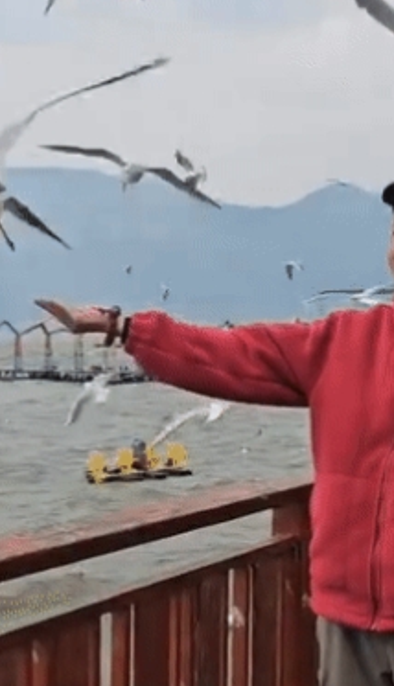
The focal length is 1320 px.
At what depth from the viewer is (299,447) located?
7506cm

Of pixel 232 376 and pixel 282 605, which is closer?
pixel 232 376

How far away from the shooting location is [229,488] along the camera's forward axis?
8.88 ft

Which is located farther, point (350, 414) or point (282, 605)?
point (282, 605)

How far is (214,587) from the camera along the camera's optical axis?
8.43ft

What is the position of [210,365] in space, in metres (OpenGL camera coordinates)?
(0.02, -0.04, -2.20)

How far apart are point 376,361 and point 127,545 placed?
0.51 m

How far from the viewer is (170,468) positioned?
53.3 metres

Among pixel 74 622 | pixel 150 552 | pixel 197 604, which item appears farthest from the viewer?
pixel 150 552

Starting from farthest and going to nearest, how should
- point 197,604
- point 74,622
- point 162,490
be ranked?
1. point 162,490
2. point 197,604
3. point 74,622

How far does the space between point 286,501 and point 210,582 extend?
31cm

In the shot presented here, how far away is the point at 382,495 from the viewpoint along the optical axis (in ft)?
6.85

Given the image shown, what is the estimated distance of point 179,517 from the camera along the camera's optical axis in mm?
2358

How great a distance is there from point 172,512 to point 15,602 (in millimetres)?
5218

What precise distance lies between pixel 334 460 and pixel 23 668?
599 mm

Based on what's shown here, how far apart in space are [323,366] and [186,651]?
0.64m

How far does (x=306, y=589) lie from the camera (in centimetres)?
286

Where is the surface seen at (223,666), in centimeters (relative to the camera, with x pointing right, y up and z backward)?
(5, -64, -261)

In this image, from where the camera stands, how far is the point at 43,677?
6.58 feet

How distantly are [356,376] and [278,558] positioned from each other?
759mm

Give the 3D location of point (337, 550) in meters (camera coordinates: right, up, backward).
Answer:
(0.23, -0.34, -2.15)

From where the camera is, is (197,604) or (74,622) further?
(197,604)

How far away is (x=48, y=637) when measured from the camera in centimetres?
202
